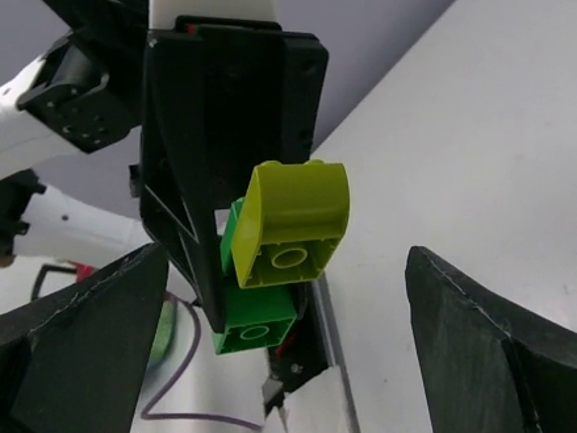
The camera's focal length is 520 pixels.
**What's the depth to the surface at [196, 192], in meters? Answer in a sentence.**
The camera sees the surface at [196, 192] at a depth of 0.217 m.

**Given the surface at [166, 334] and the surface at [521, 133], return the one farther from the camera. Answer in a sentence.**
Ranking the surface at [166, 334] and the surface at [521, 133] by depth, the farther comes out as the surface at [166, 334].

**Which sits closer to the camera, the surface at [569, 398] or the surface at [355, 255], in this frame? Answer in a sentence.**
For the surface at [569, 398] versus the surface at [355, 255], closer to the camera is the surface at [569, 398].

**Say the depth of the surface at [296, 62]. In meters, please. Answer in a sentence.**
From the lens, the surface at [296, 62] is about 0.221 m away.

